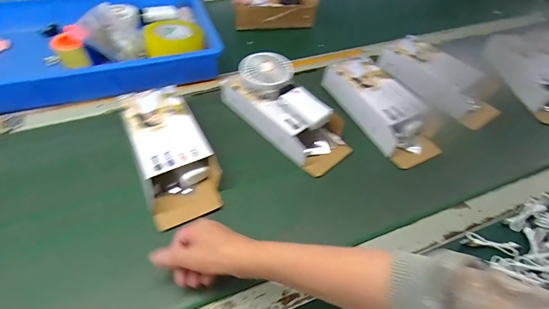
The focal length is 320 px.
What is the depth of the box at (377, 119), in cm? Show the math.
Endpoints: (341, 61), (430, 159)
Actual size: about 25.7 cm
Size in the image = sqrt((430 - 341)^2 + (159 - 61)^2) = 132 px
Distance = focal length * actual size / size in the image = 320 * 25.7 / 132 = 62.3 cm
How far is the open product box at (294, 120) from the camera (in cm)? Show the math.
Endpoints: (231, 75), (337, 164)
Actual size: about 25.5 cm
Size in the image = sqrt((337 - 231)^2 + (164 - 75)^2) = 138 px
Distance = focal length * actual size / size in the image = 320 * 25.5 / 138 = 59.1 cm
